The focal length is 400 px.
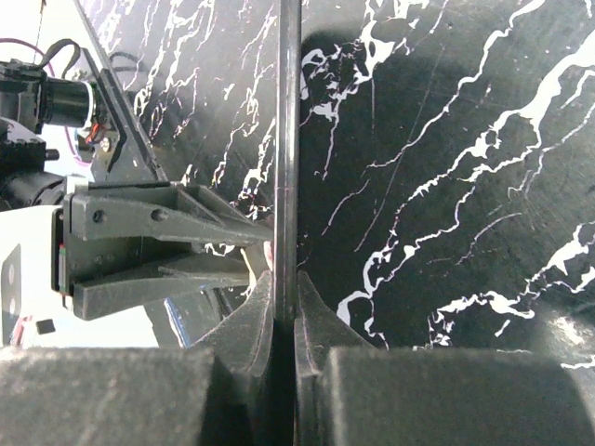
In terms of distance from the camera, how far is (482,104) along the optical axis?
208 mm

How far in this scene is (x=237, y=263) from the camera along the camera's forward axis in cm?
27.9

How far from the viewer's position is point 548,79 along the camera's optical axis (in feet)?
0.615

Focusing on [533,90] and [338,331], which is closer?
[338,331]

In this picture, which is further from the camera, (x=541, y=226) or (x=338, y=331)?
(x=541, y=226)

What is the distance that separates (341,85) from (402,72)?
4.5 centimetres

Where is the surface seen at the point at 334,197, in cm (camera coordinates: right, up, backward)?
(2.5, 1.7, -27.7)

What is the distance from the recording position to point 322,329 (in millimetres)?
89

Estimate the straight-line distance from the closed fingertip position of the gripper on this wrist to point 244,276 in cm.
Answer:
11.7

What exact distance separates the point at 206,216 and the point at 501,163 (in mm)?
175

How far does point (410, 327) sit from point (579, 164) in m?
0.123

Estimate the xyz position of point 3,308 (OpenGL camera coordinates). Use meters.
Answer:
(-0.133, -0.039, -0.178)

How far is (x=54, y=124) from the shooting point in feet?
1.699

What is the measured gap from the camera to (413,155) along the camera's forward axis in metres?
0.236

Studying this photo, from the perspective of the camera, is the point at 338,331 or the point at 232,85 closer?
the point at 338,331

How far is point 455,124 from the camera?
0.218 meters

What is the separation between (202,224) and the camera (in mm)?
245

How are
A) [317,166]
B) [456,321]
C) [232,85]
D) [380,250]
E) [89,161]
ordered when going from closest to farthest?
[456,321]
[380,250]
[317,166]
[232,85]
[89,161]

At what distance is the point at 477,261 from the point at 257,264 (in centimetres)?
12.5

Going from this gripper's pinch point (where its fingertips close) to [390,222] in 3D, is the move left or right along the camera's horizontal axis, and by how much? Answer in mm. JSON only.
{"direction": "right", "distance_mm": 67}

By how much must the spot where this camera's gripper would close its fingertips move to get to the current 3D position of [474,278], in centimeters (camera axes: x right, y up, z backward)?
(10.5, -1.0, -6.6)

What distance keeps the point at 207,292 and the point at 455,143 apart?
27.1 centimetres

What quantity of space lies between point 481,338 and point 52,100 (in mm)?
540

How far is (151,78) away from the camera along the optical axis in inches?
17.73

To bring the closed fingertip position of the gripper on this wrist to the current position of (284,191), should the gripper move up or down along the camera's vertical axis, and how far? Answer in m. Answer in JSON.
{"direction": "up", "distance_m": 0.026}

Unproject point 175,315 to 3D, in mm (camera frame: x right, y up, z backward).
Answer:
(-134, -101, -435)

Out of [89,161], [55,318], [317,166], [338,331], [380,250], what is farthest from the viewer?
[55,318]
